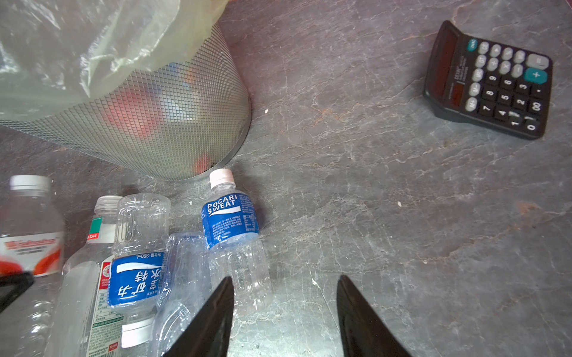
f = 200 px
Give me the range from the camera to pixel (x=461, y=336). Around 20.3 centimeters.
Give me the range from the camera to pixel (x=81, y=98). Around 10.8 centimeters.
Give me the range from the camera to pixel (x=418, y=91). Around 29.2 centimeters.
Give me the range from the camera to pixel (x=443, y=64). Around 25.9 centimeters.
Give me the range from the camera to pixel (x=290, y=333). Around 23.2 centimeters.
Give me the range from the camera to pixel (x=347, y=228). Around 25.5 centimeters.
